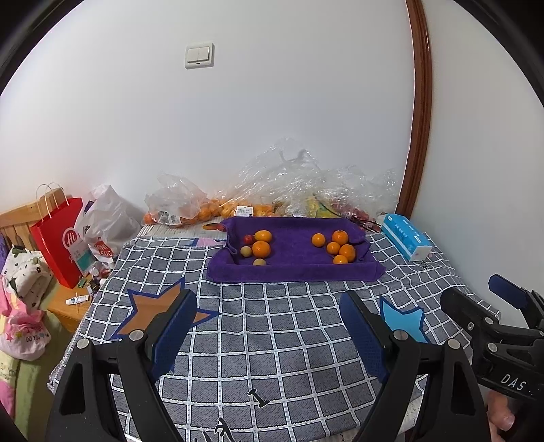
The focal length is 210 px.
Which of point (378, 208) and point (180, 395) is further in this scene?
point (378, 208)

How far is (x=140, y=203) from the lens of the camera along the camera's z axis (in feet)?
2.153

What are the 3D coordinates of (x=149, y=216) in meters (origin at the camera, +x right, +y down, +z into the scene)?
(-0.356, -0.061, 0.556)

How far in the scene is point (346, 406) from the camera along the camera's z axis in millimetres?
198

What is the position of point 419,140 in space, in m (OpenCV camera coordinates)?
(0.585, -0.371, 0.590)

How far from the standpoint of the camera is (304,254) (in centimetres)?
49.0

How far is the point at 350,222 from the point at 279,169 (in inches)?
10.35

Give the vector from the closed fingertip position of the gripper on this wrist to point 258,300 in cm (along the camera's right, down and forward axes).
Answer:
(-1.7, 8.3, 24.3)

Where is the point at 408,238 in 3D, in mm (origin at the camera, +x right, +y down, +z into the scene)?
(377, 5, 474)

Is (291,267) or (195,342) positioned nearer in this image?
(195,342)

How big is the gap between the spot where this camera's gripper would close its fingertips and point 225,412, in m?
0.208

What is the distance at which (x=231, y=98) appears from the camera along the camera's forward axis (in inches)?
20.52

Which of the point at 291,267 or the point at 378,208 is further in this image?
the point at 378,208

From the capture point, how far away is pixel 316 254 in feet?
1.604

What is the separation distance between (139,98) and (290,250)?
0.664 m

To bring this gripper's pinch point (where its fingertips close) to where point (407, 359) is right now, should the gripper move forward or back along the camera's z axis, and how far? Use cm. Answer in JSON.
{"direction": "back", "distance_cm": 7.5}

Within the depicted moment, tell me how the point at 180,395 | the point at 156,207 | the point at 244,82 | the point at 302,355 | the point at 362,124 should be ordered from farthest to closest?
the point at 362,124, the point at 244,82, the point at 156,207, the point at 302,355, the point at 180,395

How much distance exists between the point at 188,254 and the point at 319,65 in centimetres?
67.6

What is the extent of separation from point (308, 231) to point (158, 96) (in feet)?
2.058

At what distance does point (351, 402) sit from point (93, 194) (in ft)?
3.164

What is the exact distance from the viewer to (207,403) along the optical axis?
202 millimetres

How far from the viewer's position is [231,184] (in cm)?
61.2

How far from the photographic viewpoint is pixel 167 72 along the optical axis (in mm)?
441

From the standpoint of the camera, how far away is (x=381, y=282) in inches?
16.20

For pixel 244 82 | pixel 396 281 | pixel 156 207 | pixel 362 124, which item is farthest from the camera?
pixel 362 124

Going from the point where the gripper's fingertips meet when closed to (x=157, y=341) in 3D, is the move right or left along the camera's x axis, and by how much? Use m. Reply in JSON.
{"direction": "left", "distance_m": 0.044}

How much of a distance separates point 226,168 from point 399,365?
66.6 centimetres
